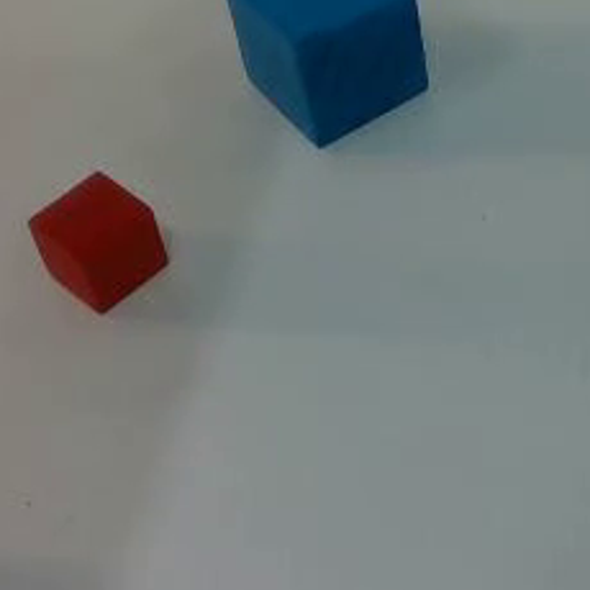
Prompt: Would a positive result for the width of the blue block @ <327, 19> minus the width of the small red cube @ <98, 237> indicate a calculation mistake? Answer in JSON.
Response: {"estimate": "no"}

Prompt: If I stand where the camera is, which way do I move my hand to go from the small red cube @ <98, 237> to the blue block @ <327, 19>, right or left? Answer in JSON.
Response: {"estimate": "right"}

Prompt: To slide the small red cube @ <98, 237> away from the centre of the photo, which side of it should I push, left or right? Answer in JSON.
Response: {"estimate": "right"}

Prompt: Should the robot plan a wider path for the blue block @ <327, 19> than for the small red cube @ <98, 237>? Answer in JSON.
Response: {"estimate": "yes"}

